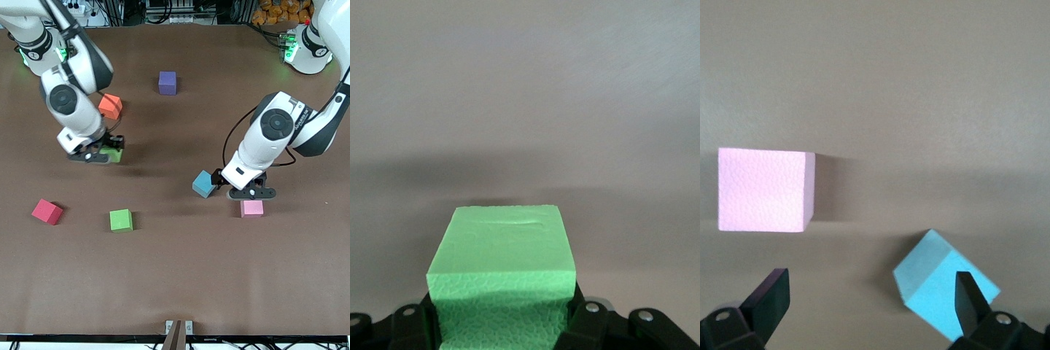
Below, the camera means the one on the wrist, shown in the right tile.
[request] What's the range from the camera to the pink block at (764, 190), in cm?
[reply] around 21 cm
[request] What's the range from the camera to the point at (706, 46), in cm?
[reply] around 25 cm
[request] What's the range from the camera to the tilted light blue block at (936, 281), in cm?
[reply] around 22 cm
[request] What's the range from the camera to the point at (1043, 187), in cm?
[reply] around 29 cm
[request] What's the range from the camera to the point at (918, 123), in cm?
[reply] around 27 cm
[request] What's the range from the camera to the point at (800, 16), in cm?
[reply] around 26 cm
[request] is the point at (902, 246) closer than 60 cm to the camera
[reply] yes
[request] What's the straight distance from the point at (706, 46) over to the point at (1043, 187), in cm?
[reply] around 35 cm
